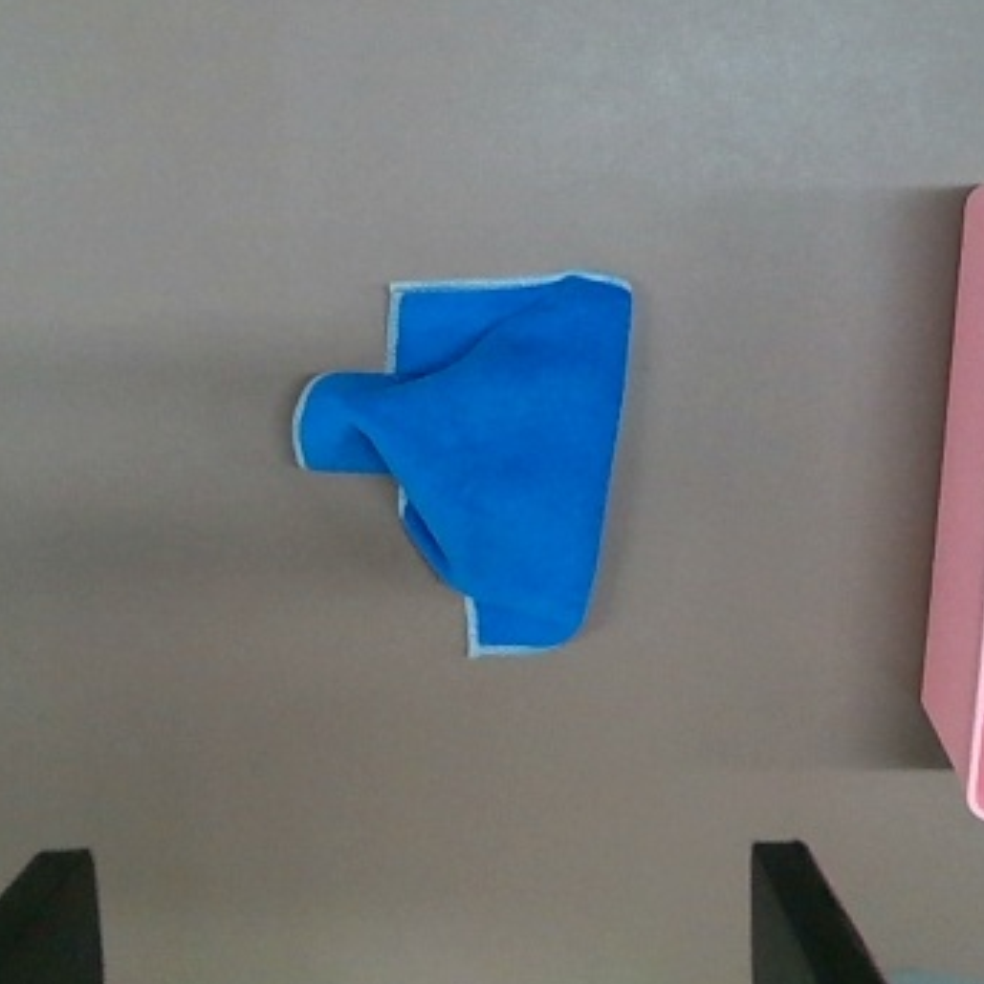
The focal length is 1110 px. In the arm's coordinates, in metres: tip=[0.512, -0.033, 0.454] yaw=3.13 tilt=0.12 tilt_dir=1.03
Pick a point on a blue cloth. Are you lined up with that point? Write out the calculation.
Blue cloth: at (492, 411)
Spot straight below the gripper: (524, 392)
Offset right in the picture ≈ -0.017 m
Offset up in the picture ≈ -0.009 m
Picture right, in the arm's axes = (cos(yaw), sin(yaw)) = (cos(3.13), sin(3.13)) = (-1.000, 0.012)
Picture up, in the arm's axes = (-sin(yaw), cos(yaw)) = (-0.012, -1.000)
Move = offset right · picture right + offset up · picture up = -0.017 · (-1.000, 0.012) + (-0.009) · (-0.012, -1.000) = (0.017, 0.009) m
New position = tip + move = (0.512, -0.033) + (0.017, 0.009) = (0.529, -0.024) m
Length of the move = √(0.017² + 0.009²) = 0.019 m
Lined up (within 0.02 m)? 0.019 < 0.02, so yes
